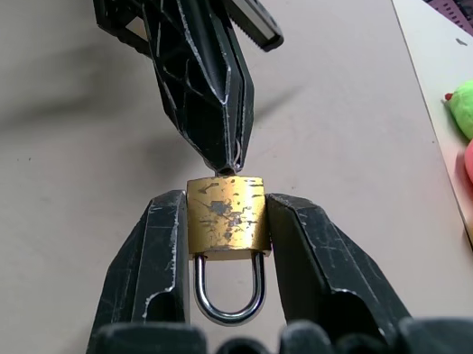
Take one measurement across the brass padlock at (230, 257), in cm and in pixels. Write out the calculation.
Real span ~ 4.0 cm
Opposite edges: (224, 177), (235, 324)
Span in pixels = sqrt((235 - 224)**2 + (324 - 177)**2) = 147 px
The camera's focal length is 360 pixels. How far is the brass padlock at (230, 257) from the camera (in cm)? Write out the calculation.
Distance = focal length * real span / span in pixels = 360 * 4.0 / 147 = 9.8 cm
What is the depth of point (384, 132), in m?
0.314
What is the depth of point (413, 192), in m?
0.291
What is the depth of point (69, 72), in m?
0.191
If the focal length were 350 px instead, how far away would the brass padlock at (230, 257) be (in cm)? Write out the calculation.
Distance = focal length * real span / span in pixels = 350 * 4.0 / 147 = 9.5 cm
